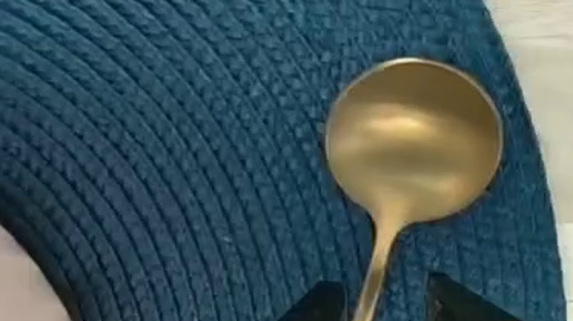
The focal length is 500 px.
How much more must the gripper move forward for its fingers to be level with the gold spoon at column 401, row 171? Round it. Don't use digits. two centimetres
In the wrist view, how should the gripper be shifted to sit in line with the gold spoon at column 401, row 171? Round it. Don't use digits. right zero centimetres, then up two centimetres
